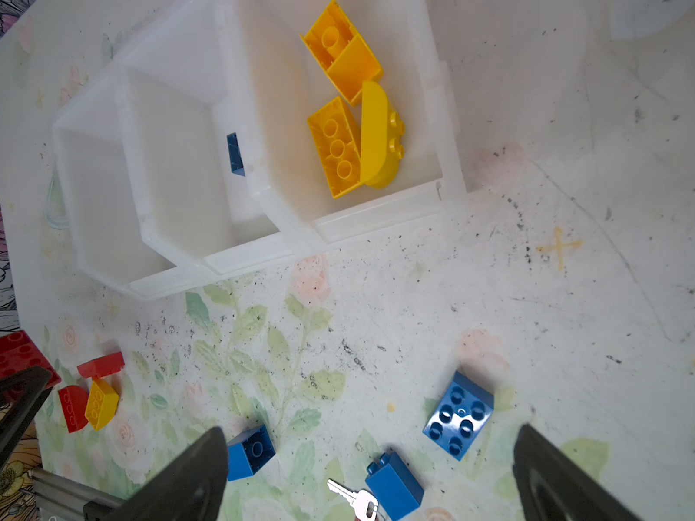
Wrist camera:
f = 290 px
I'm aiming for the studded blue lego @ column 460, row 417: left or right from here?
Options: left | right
right
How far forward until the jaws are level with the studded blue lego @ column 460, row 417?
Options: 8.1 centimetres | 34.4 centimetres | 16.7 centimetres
8.1 centimetres
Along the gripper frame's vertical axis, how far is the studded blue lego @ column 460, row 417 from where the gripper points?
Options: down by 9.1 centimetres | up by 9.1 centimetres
down by 9.1 centimetres
